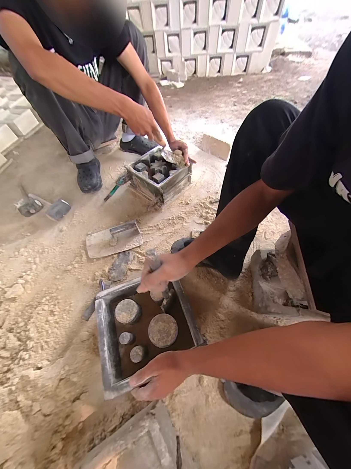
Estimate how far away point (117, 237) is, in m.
0.644
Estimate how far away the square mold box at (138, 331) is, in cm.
46.7
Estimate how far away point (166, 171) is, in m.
0.755
